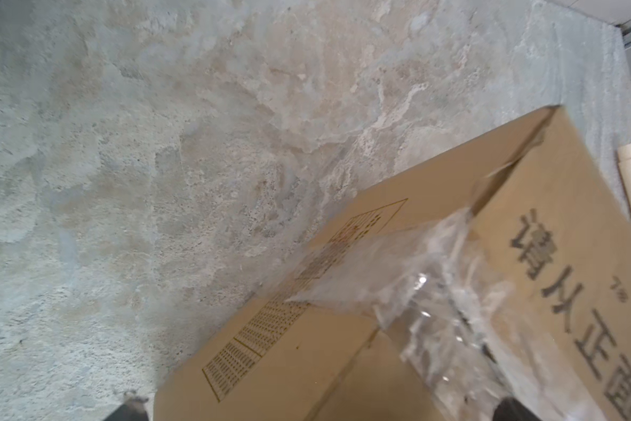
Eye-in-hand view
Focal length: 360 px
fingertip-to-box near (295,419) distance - 0.6 centimetres
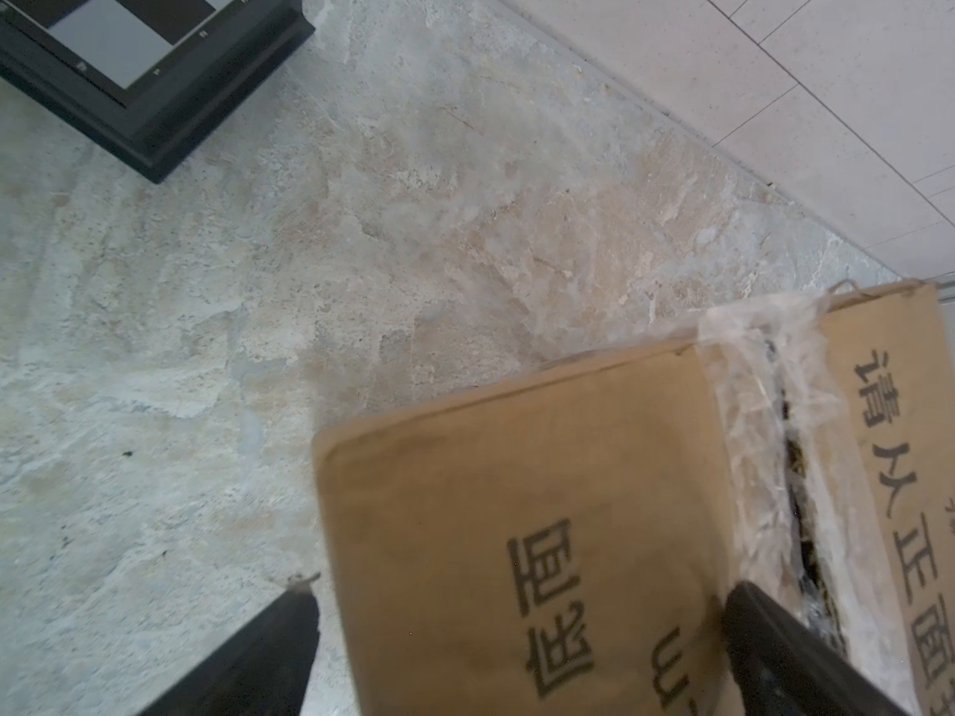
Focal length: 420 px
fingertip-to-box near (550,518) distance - 3.4 centimetres
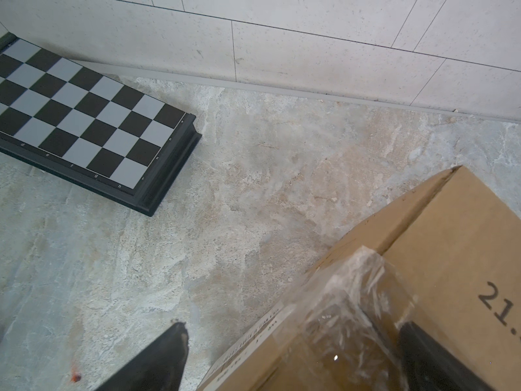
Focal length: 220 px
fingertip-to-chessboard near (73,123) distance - 32.6 centimetres
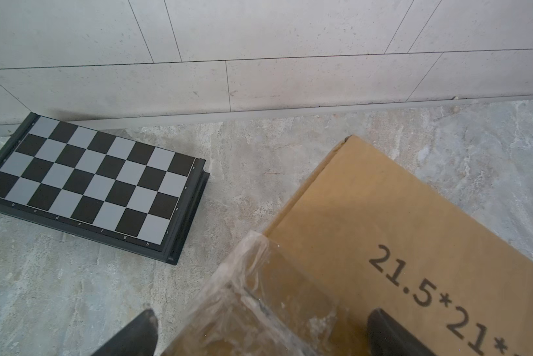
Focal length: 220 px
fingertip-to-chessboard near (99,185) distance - 26.7 centimetres
